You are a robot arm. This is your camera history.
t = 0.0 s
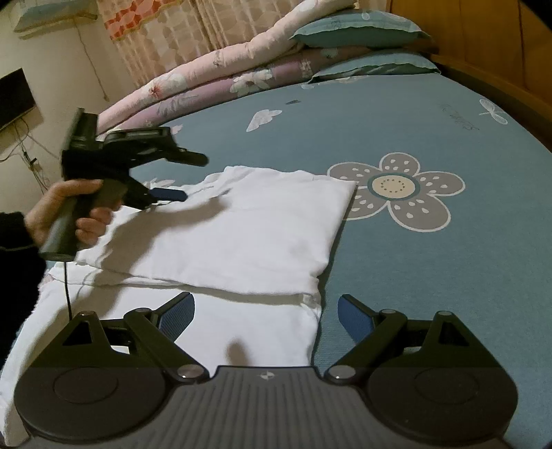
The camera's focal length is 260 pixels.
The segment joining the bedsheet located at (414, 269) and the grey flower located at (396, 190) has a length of 10.2 cm.
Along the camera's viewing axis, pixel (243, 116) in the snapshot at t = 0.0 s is 58.8 cm out.
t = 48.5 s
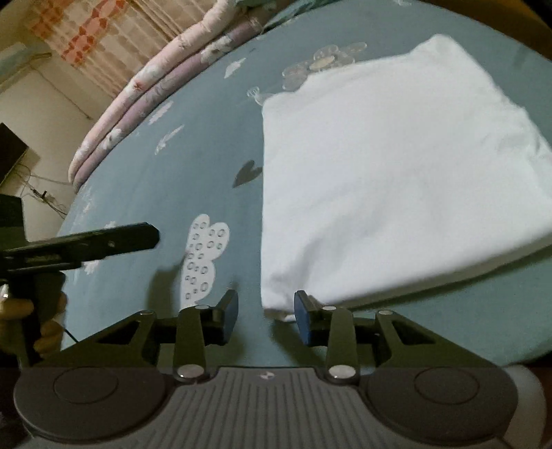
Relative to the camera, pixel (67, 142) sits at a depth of 183.4 cm.
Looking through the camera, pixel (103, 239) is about 24.5 cm away.
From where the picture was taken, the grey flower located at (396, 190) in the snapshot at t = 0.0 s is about 23.8 cm away.
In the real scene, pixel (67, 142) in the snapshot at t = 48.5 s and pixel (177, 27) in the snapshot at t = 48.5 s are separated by 152.8 cm, point to point.
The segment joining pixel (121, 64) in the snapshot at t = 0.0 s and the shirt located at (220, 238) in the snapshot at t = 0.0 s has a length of 293.0 cm.
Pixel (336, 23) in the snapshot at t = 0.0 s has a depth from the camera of 55.6 cm.
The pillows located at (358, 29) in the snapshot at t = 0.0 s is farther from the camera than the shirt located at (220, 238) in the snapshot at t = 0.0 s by 29.6 cm.
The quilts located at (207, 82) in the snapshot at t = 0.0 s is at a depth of 82.8 cm.
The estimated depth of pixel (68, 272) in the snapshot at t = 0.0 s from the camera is 32.3 cm.
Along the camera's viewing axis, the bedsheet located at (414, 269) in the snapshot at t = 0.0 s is 17.0 cm out.
